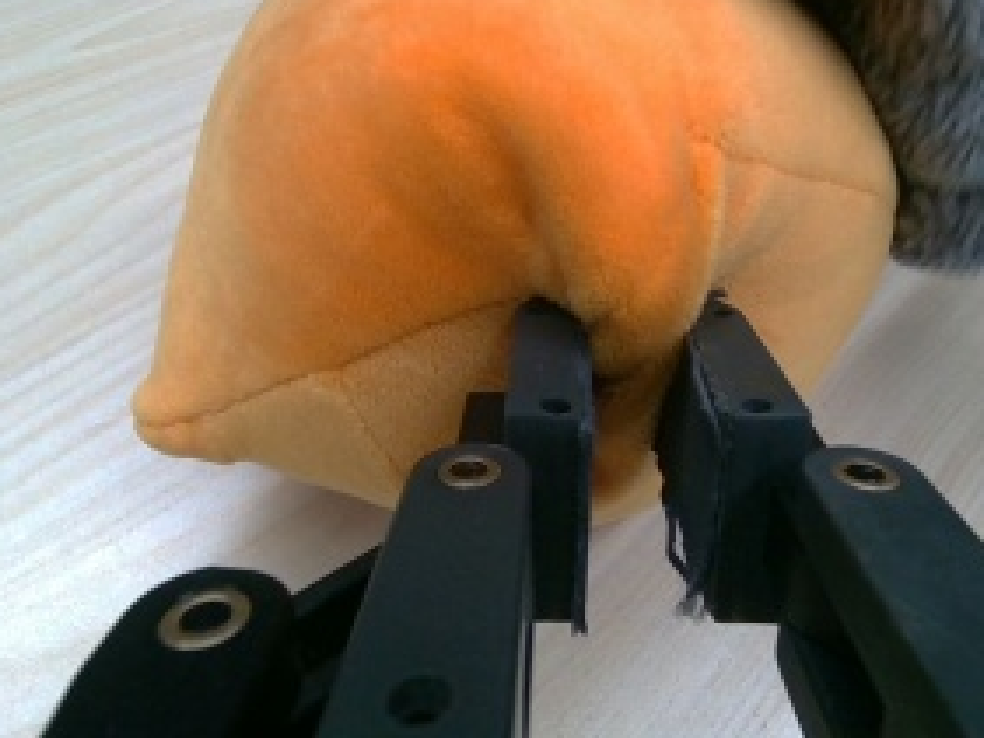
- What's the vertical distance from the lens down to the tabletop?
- ~169 mm.
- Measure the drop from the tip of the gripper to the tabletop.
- ~76 mm.
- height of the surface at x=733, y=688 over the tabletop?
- ~0 mm.
